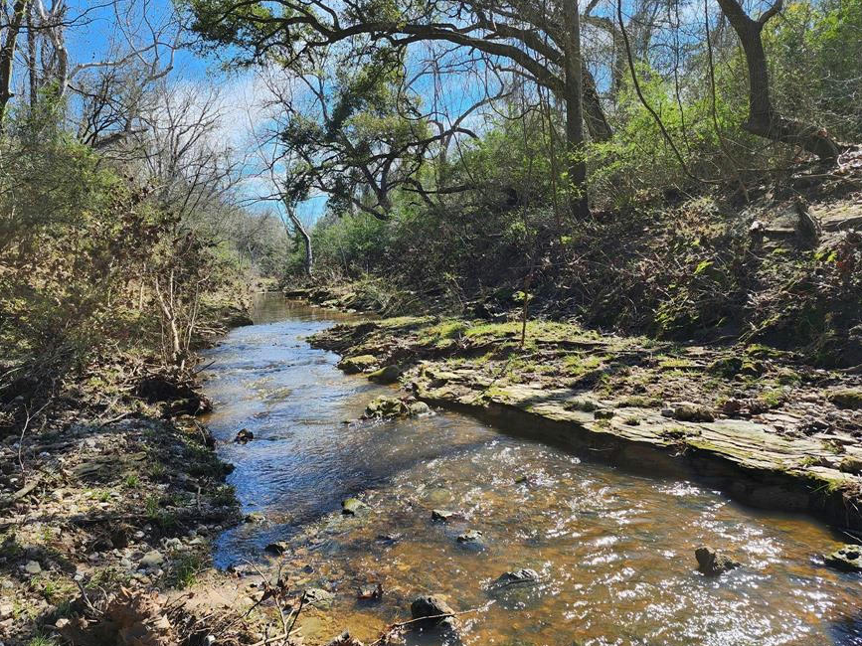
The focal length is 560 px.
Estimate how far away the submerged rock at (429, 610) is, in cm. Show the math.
Endpoints: (410, 612), (454, 612)
Actual span ≈ 22.9 cm
Apparent span = 454 - 410 = 44 px
Distance from the camera = focal length · actual span / apparent span = 560 · 22.9 / 44 = 291.5 cm
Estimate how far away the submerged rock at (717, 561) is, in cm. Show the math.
Endpoints: (696, 548), (737, 568)
Actual span ≈ 25.5 cm
Apparent span = √((737 - 696)² + (568 - 548)²) = 46 px
Distance from the camera = focal length · actual span / apparent span = 560 · 25.5 / 46 = 310.4 cm
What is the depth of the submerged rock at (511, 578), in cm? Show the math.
Endpoints: (490, 582), (539, 576)
Actual span ≈ 27.9 cm
Apparent span = √((539 - 490)² + (582 - 576)²) = 49 px
Distance from the camera = focal length · actual span / apparent span = 560 · 27.9 / 49 = 318.9 cm
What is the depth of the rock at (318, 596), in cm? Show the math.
Endpoints: (305, 595), (334, 597)
Actual span ≈ 16.3 cm
Apparent span = √((334 - 305)² + (597 - 595)²) = 29 px
Distance from the camera = focal length · actual span / apparent span = 560 · 16.3 / 29 = 314.8 cm
